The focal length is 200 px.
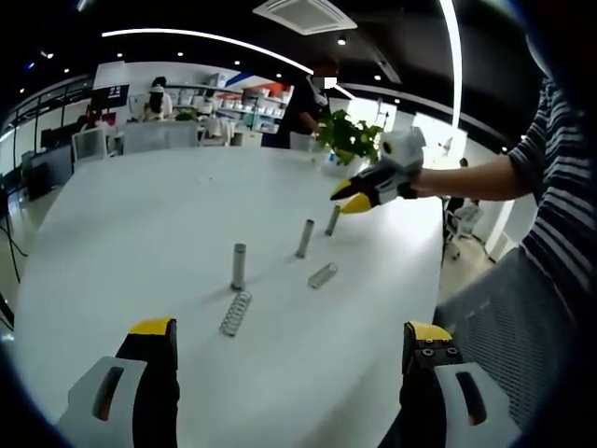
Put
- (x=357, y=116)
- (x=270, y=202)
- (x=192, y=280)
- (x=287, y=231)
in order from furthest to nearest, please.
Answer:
(x=357, y=116) → (x=270, y=202) → (x=287, y=231) → (x=192, y=280)

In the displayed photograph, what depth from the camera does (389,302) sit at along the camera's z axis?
23.5 centimetres

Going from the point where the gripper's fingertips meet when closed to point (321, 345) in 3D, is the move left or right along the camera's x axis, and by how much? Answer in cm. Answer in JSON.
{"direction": "right", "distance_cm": 2.1}

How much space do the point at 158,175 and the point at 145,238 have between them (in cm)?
33.9

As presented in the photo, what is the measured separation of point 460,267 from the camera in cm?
224.7

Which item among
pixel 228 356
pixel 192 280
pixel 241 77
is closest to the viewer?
pixel 228 356

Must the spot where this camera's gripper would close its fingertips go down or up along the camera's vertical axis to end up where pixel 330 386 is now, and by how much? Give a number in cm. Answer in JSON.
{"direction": "down", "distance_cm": 7.5}

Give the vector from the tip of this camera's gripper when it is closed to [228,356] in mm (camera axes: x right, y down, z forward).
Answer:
(-62, 48, 22)

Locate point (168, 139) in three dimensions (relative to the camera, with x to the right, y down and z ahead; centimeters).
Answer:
(-69.3, -49.7, 82.0)

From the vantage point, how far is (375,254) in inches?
13.37

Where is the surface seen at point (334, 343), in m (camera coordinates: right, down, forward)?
(0.038, 0.112, 0.171)

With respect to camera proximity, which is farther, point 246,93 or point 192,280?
point 246,93

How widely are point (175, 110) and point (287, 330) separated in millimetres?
4979

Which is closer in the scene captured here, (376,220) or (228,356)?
(228,356)

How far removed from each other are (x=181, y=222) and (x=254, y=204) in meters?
0.164

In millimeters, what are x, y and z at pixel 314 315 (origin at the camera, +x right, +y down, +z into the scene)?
(20, 91, 199)

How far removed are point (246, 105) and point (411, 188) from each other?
4.015m

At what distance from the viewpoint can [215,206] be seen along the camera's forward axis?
14.44 inches

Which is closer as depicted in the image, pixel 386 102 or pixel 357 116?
pixel 386 102

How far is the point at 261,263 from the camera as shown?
25.5cm

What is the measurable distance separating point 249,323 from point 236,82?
562.8cm

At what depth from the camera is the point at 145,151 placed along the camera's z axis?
2.418 feet

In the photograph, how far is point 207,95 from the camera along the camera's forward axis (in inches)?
139.40

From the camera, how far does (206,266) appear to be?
8.86 inches

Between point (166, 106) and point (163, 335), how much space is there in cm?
233.0

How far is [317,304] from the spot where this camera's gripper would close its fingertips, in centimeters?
10.4

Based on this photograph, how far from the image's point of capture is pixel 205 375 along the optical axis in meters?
0.115
